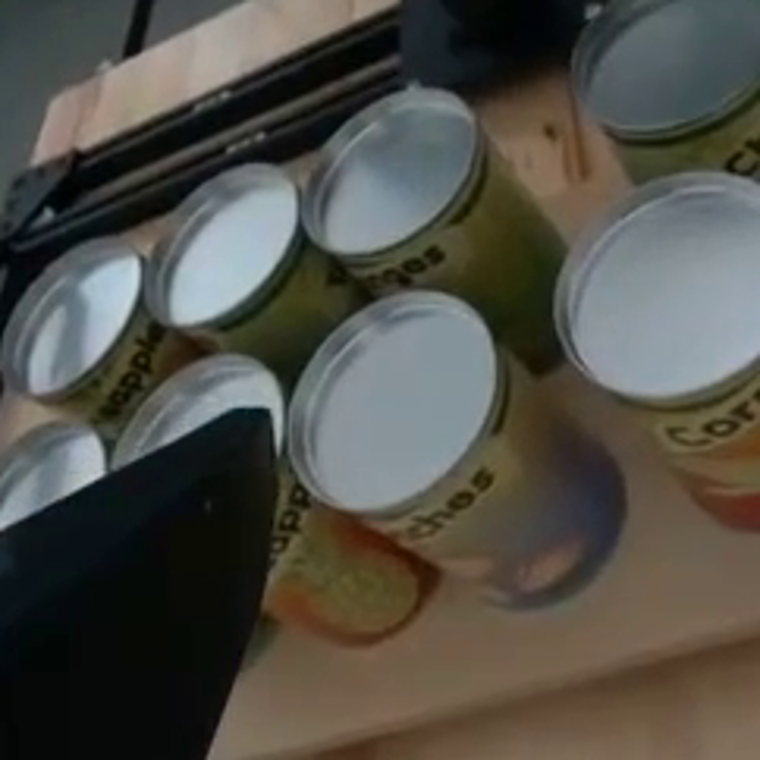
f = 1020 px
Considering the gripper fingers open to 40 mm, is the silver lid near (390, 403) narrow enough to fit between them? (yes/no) no
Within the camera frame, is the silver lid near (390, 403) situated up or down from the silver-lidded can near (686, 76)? down
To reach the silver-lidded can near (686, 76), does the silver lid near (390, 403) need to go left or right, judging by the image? right
